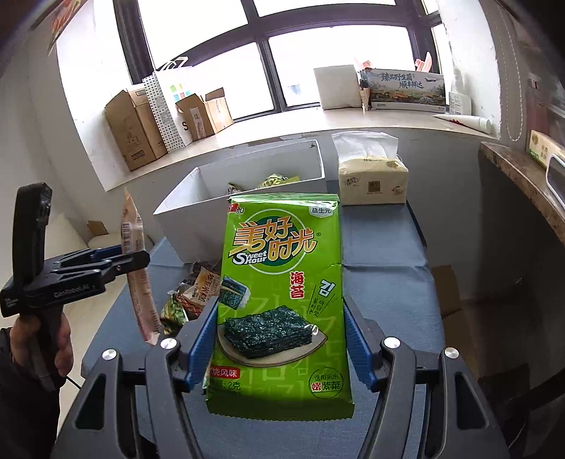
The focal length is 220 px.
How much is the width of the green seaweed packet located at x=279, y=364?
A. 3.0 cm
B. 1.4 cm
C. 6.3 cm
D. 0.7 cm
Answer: C
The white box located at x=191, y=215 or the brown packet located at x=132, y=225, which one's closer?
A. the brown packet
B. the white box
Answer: A
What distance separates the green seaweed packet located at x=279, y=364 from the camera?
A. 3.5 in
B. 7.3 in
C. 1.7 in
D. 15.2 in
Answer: A
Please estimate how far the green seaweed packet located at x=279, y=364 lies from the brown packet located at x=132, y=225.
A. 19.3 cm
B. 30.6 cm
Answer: A
